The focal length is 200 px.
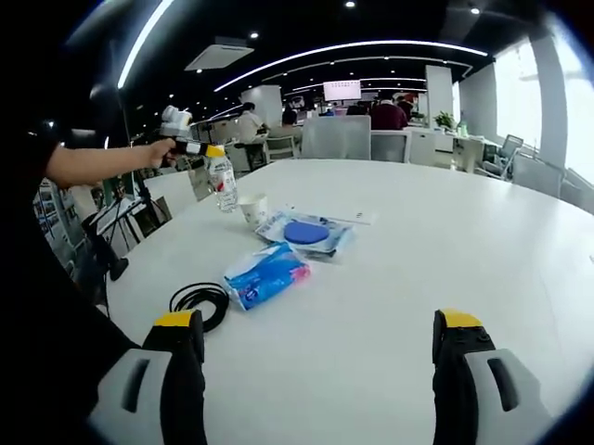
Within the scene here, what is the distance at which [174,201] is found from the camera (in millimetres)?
1801

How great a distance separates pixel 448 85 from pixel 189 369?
614.2cm

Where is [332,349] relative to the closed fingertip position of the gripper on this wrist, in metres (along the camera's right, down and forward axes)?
(0.015, 0.110, 0.100)

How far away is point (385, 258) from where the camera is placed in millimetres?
367

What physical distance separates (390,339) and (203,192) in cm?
404.2

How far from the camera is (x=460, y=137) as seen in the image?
2.355 m

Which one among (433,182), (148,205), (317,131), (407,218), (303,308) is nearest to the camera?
(303,308)

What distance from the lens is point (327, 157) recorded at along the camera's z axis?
1235 millimetres

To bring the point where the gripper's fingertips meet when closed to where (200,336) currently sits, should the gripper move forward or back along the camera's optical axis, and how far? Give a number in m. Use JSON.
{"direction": "back", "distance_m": 0.047}

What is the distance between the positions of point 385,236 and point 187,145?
492 millimetres

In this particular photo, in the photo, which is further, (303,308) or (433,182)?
(433,182)

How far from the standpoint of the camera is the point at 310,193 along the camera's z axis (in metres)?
0.691

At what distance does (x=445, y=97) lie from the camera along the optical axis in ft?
11.295

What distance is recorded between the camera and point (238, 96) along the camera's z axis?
4.725 metres

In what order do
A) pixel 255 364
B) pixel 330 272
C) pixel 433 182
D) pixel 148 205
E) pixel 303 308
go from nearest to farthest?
pixel 255 364
pixel 303 308
pixel 330 272
pixel 433 182
pixel 148 205

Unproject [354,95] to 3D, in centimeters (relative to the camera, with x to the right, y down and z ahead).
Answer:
(67.4, -217.1, 266.9)

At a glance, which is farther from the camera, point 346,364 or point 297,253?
point 297,253

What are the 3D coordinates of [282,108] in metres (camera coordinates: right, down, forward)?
(-0.867, -3.400, 4.808)

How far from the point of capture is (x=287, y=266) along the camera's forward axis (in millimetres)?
342

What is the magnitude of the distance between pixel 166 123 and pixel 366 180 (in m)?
0.698

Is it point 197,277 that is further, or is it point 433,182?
point 433,182

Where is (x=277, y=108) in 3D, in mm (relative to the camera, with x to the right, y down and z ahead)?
(-1022, -3390, 4774)

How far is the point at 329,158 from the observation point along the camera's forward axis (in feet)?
4.025

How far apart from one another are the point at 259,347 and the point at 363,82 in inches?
255.38

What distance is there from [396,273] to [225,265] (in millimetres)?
356

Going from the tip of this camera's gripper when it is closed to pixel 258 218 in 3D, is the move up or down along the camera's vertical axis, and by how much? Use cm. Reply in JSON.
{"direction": "up", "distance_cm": 7.8}

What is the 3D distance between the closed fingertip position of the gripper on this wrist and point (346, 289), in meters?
0.200
